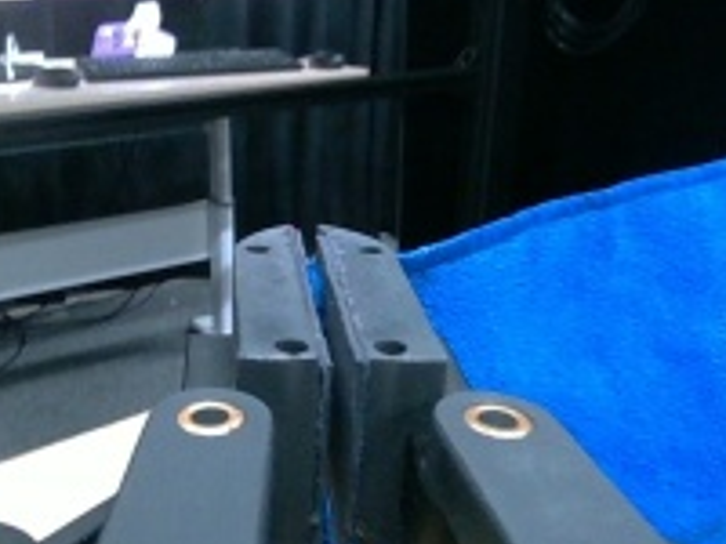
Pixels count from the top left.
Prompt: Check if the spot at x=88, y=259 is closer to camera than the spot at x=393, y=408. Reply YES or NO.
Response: NO

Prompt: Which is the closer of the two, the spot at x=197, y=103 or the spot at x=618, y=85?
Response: spot at x=197, y=103

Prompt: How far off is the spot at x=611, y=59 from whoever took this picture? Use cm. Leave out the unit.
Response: 154

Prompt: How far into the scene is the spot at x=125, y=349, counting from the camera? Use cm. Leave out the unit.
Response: 195

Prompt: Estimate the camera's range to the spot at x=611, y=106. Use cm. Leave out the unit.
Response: 156

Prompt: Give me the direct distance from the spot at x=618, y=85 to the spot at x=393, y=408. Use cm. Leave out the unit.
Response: 157

